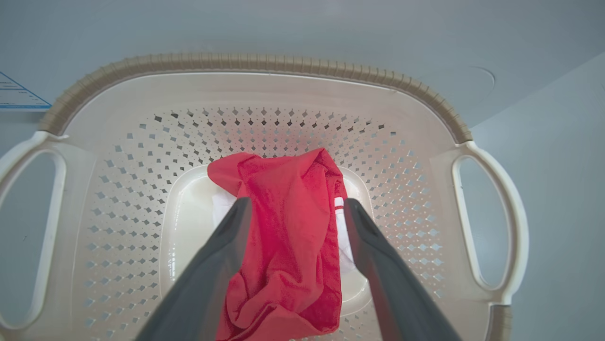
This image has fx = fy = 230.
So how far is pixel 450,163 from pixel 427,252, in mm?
I'd say 65 mm.

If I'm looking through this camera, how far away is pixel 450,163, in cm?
Roughly 15.6 cm.

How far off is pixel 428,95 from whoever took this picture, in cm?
I'd estimate 15.7 cm.

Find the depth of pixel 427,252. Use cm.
Depth: 16.5 cm.

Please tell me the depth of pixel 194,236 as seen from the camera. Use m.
Approximately 0.216 m.

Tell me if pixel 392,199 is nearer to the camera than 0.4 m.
yes

